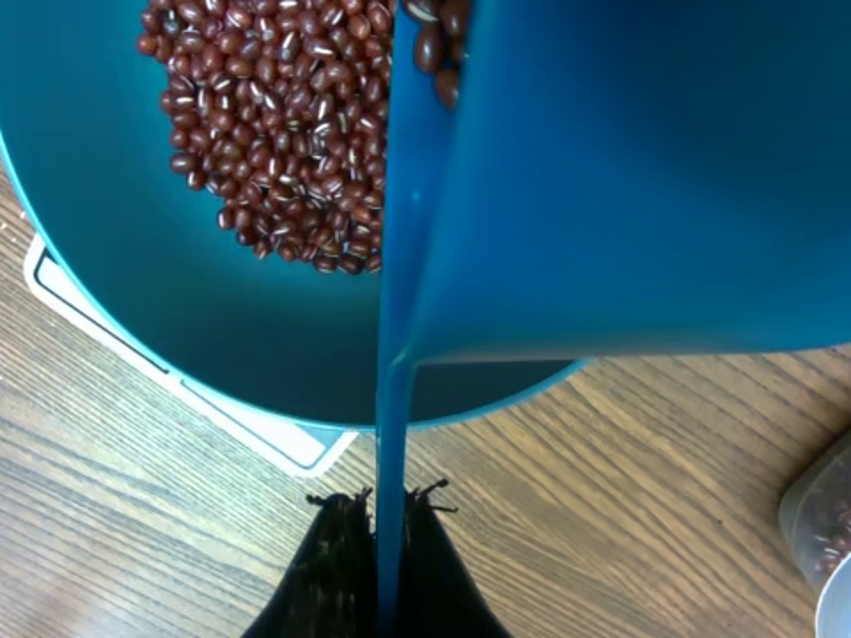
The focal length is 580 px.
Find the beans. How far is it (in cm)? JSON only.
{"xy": [275, 123], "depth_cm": 17.1}
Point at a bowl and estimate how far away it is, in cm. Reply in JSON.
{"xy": [151, 303], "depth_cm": 15.4}
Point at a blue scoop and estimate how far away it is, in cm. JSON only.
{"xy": [683, 178], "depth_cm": 14.9}
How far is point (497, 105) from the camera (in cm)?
15.6
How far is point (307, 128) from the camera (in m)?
0.172
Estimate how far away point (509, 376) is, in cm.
14.4
